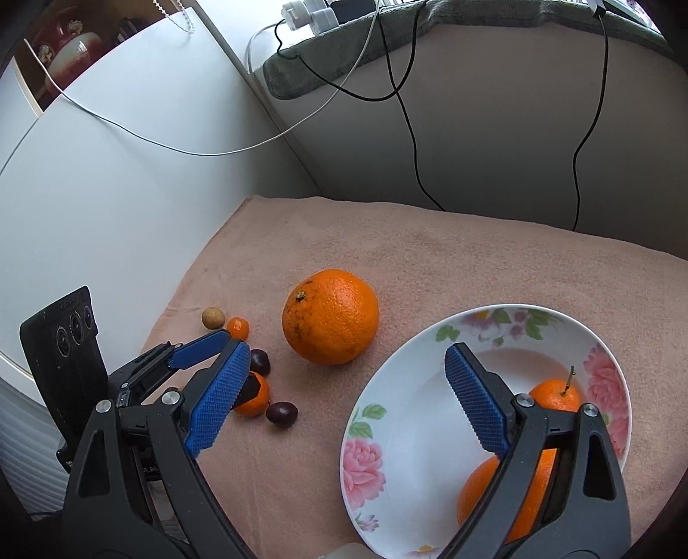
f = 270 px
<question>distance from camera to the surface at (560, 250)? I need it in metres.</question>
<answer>0.167 m</answer>
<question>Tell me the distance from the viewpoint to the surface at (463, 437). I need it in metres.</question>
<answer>0.131 m</answer>
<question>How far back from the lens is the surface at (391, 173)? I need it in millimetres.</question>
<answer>412 mm</answer>
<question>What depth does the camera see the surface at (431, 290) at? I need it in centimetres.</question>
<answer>20.4 cm</answer>
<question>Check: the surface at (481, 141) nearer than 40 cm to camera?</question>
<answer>Yes</answer>
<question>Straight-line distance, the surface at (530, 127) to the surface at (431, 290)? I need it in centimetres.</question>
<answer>23.3 cm</answer>
